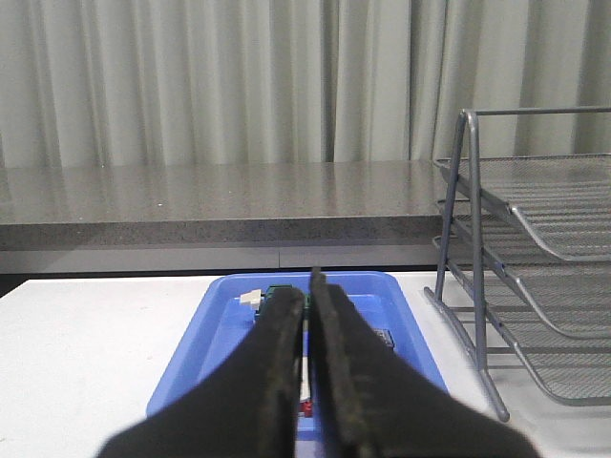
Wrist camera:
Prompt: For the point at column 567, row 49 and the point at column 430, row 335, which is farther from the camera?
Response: point at column 567, row 49

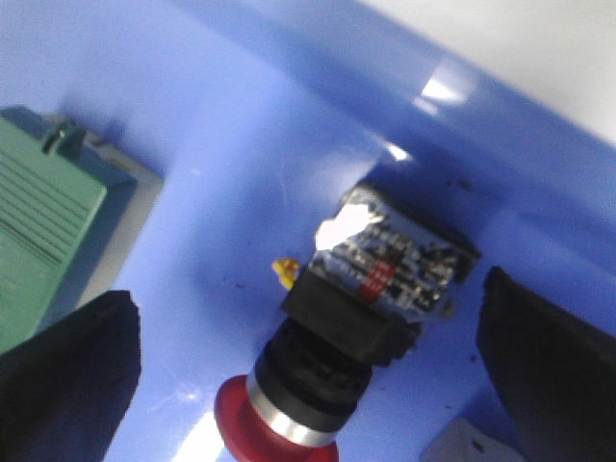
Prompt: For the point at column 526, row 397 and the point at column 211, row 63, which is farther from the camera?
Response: point at column 211, row 63

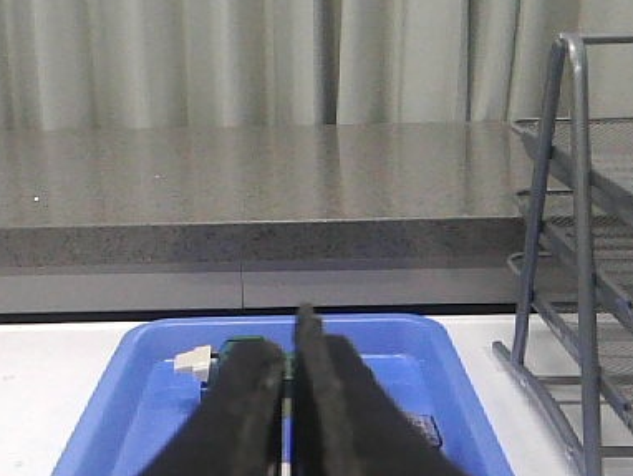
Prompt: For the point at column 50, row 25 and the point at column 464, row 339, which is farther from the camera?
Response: point at column 50, row 25

